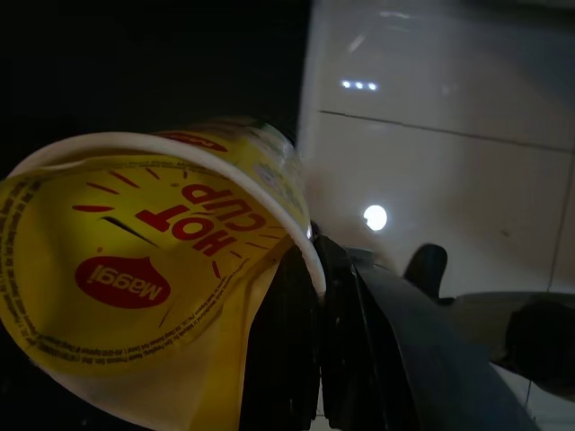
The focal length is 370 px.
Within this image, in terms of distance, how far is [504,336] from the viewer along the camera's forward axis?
0.363m

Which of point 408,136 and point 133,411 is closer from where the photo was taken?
point 133,411

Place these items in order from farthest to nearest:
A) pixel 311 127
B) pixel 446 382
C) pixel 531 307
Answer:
pixel 311 127 → pixel 531 307 → pixel 446 382

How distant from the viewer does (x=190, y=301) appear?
5.21 inches

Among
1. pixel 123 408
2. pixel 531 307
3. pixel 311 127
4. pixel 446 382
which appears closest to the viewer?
pixel 446 382

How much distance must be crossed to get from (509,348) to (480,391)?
347 mm

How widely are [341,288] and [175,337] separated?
0.250 ft

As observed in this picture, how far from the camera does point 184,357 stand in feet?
0.414

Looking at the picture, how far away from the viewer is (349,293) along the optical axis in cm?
7.7

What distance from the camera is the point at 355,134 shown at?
28.01 inches

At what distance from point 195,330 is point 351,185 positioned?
613 millimetres

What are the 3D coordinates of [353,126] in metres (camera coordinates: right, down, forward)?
(0.122, -0.172, 0.710)

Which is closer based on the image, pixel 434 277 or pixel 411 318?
pixel 411 318

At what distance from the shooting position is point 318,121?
69.9 centimetres

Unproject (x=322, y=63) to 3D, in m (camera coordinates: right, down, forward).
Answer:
(0.059, -0.286, 0.689)

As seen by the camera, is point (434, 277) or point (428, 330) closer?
point (428, 330)

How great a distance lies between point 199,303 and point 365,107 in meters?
0.650

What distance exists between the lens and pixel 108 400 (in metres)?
0.109

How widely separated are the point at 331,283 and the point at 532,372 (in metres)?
0.363

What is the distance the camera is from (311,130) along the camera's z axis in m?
0.698

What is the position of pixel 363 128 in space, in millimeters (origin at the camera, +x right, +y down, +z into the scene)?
(142, -167, 713)

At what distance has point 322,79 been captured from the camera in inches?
27.27

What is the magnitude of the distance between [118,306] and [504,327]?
1.228ft
